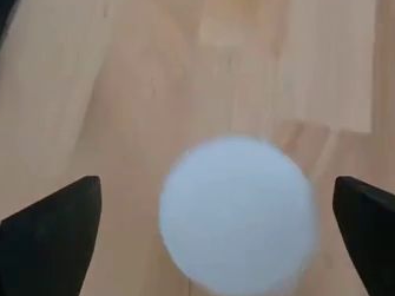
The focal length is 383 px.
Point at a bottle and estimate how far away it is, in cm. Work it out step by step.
Location: (238, 214)
Edges: (158, 218), (316, 218)
Size in the image = 316 − 158 = 158 px
True size ≈ 4.4 cm
Distance from the camera = focal length × true size / size in the image = 383 × 4.4 / 158 = 10.7 cm
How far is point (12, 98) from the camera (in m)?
0.19
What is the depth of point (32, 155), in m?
0.18
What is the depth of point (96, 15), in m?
0.21
